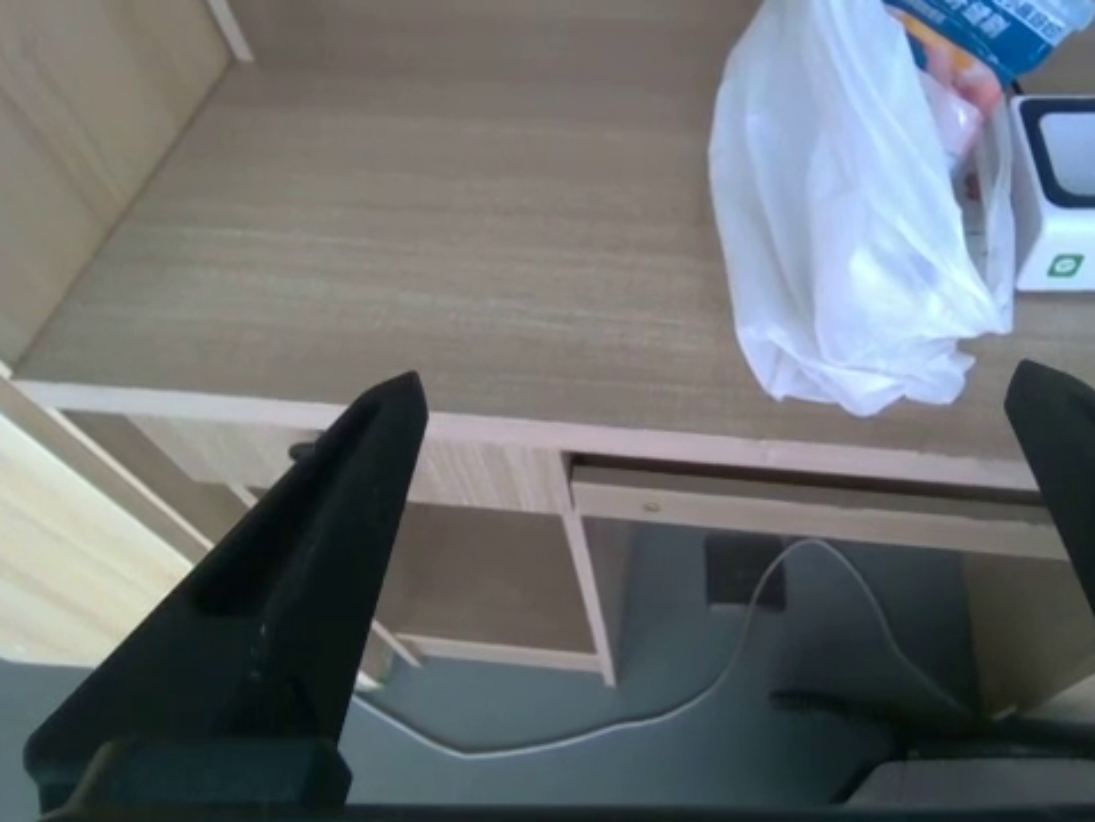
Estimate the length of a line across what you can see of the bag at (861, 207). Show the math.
Actual size ≈ 16.2 cm
Opposite edges: (715, 207), (1009, 207)
Size in pixels = 1009 − 715 = 294 px
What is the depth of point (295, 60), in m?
0.585
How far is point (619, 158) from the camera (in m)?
0.517
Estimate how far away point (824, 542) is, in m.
1.095
